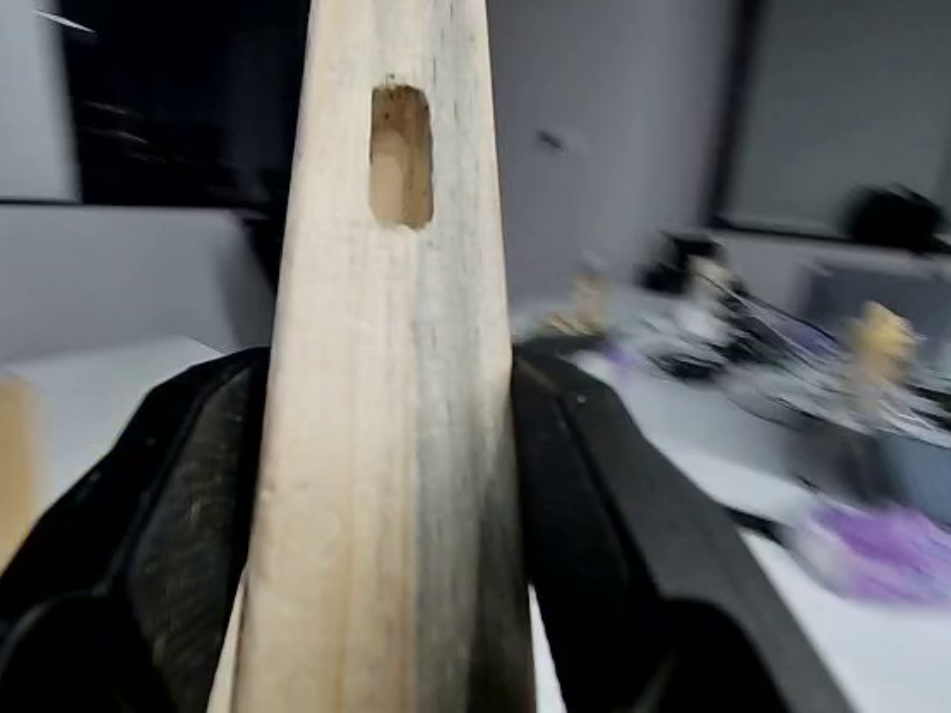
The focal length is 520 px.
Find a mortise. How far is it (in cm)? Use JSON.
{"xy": [400, 105], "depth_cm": 9.7}
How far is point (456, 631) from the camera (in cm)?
6.8
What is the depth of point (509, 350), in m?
0.086
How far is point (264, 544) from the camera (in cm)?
7.0
